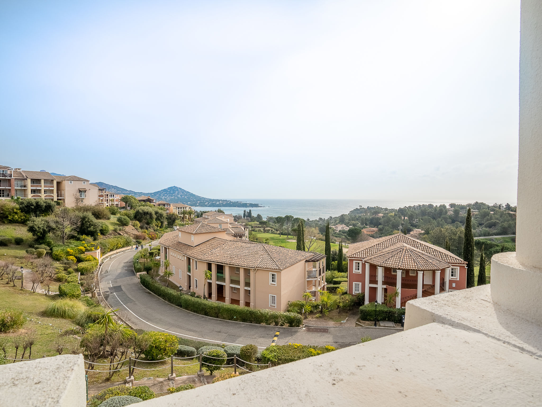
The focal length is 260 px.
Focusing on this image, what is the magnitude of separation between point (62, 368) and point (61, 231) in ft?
141

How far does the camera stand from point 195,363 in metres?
11.4

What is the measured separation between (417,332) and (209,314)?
21.7 metres

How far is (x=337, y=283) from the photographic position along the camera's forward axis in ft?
112

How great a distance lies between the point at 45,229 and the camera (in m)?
32.9

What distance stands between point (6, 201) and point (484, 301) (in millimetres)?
56617

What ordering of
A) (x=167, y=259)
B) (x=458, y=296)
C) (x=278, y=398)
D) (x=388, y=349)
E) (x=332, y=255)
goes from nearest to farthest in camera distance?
(x=278, y=398)
(x=388, y=349)
(x=458, y=296)
(x=167, y=259)
(x=332, y=255)

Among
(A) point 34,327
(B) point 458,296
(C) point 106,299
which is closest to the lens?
(B) point 458,296

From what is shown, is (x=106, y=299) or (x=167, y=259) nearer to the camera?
(x=106, y=299)

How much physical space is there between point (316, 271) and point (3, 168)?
2430 inches

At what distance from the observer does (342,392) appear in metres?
1.46

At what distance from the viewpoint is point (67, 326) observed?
597 inches

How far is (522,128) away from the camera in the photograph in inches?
102

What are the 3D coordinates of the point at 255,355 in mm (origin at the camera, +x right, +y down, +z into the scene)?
(-743, 7399, 12625)

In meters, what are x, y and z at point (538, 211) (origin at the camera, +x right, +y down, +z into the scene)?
(2.43, 0.07, 2.35)

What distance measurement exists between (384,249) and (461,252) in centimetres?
3244

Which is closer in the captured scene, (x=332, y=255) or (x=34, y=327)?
(x=34, y=327)

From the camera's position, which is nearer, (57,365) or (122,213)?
(57,365)

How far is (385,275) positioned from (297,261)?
7.74 meters

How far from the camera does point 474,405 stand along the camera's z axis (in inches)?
52.6

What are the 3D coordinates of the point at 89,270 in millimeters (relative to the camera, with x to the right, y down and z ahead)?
(-19836, 7278, 28266)

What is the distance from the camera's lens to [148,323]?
1956 cm

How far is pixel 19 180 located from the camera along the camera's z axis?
5012cm
